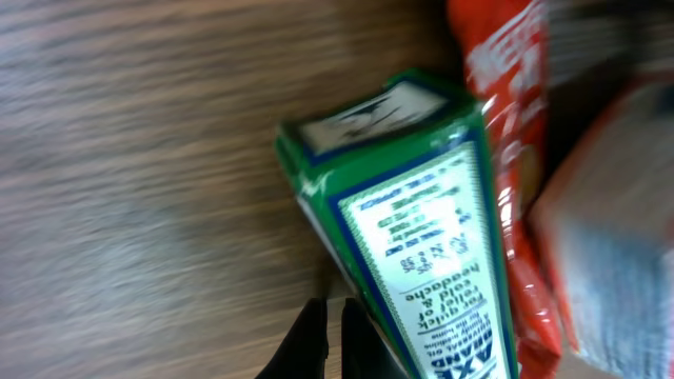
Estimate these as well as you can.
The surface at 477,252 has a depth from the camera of 0.071 m.
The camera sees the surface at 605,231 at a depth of 0.074 m.
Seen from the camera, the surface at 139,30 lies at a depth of 0.061 m.
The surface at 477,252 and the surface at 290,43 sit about 0.057 m from each other.
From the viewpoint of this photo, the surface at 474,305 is 0.076 m away.
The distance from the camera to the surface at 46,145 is 0.066 m.
